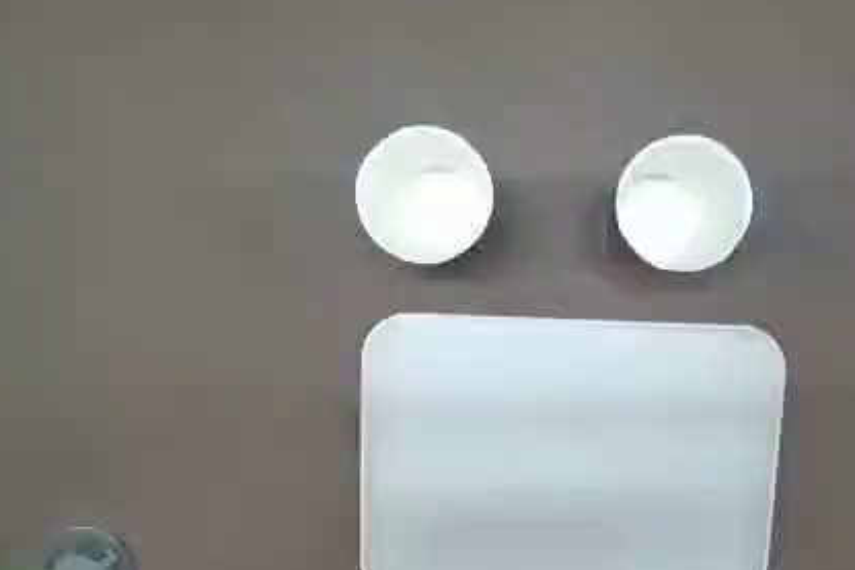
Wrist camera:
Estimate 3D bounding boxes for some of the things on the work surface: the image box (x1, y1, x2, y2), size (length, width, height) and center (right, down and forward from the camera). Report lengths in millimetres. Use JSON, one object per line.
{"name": "white cup", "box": [615, 136, 752, 272], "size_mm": [79, 66, 92], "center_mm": [161, -50, 513]}

